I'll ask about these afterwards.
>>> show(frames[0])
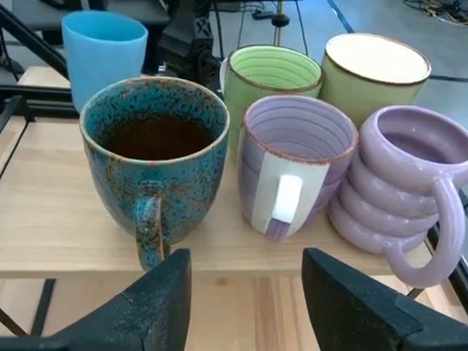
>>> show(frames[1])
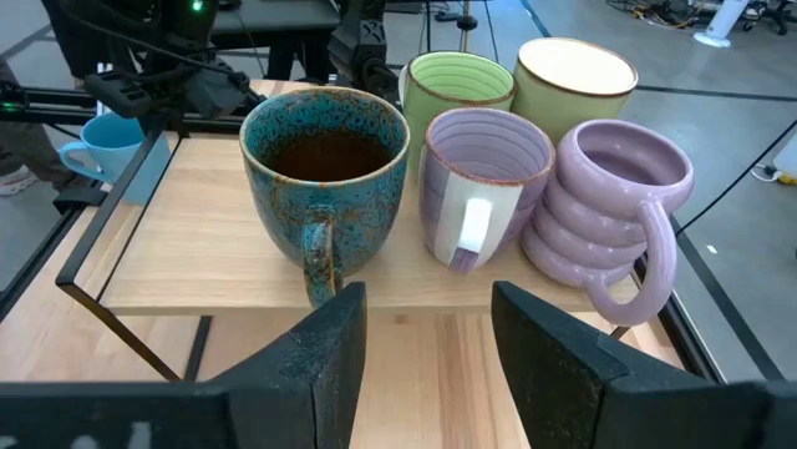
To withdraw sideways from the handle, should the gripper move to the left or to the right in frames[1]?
Left
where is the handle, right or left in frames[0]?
Right
